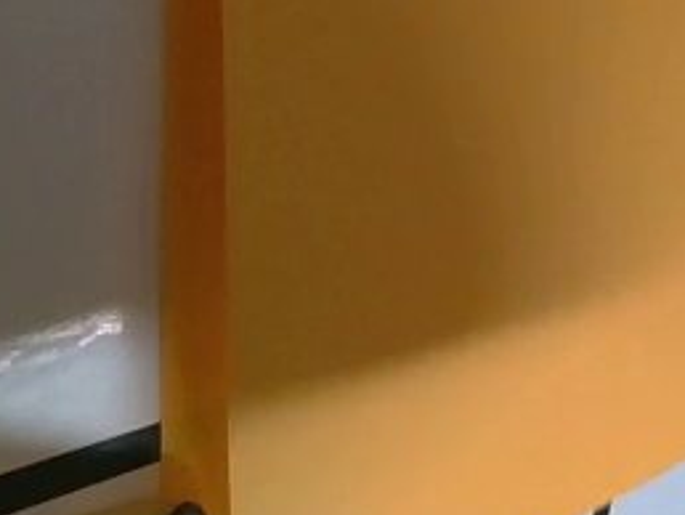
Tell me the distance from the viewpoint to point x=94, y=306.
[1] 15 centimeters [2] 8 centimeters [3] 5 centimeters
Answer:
2
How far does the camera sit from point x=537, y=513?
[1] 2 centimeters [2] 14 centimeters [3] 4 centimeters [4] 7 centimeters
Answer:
2
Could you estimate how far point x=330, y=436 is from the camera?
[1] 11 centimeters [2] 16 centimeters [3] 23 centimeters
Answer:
1
